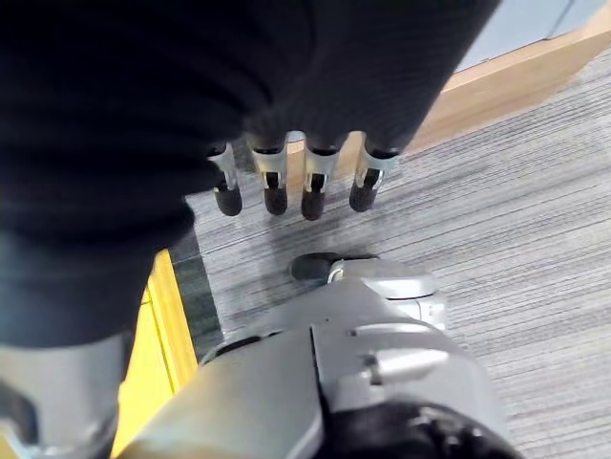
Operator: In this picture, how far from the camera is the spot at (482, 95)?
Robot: 40.8 cm.
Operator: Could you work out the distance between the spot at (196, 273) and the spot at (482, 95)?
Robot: 59.3 cm.
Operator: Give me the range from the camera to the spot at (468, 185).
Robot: 53.5 cm.
